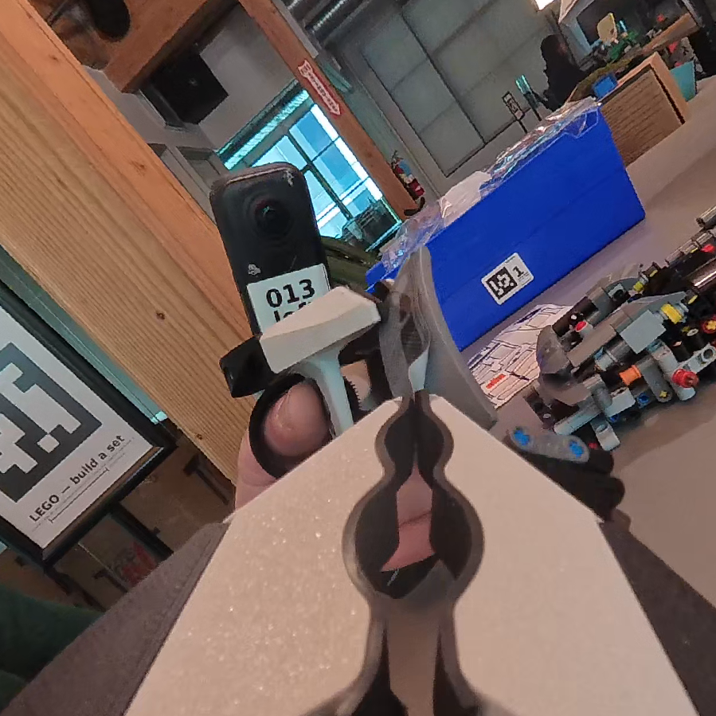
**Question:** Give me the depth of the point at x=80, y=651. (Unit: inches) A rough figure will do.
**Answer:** Looks like 3 inches.

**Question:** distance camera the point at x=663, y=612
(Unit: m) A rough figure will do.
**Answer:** Roughly 0.07 metres from the viewpoint.

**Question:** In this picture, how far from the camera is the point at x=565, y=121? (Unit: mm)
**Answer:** Its depth is about 592 millimetres.

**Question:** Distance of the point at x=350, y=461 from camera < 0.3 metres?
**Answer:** Yes.

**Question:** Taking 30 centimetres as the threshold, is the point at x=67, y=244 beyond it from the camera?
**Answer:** Yes.

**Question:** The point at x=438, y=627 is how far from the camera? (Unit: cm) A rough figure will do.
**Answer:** Somewhere near 27 centimetres.

